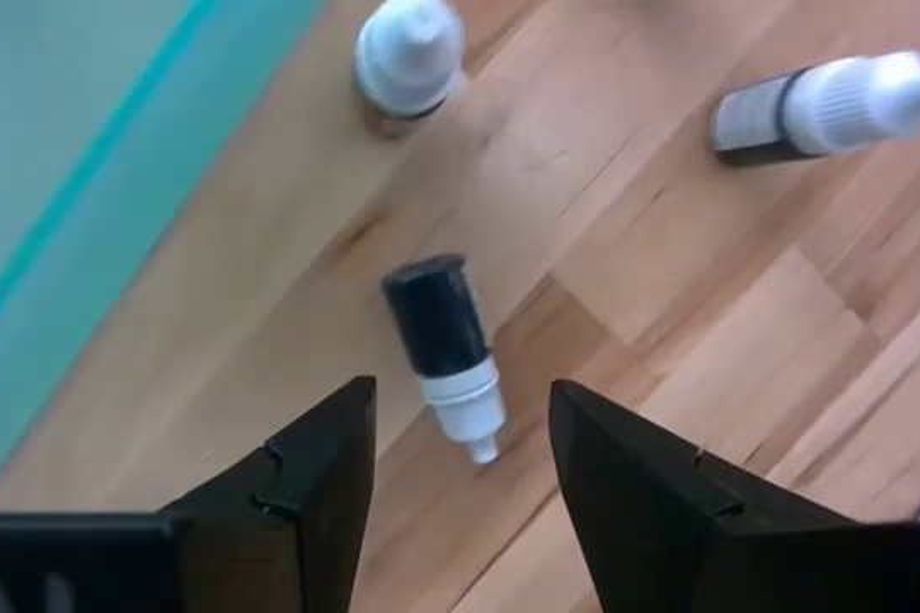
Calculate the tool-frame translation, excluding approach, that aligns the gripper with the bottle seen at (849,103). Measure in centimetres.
Right: 6.7 cm / up: 5.7 cm.
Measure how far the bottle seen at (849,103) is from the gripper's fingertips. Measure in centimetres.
8.9 cm.
